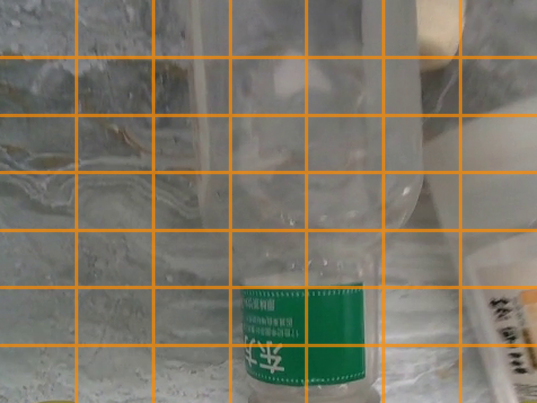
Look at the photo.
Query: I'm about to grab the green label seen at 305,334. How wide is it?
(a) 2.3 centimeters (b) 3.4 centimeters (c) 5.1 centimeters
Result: b
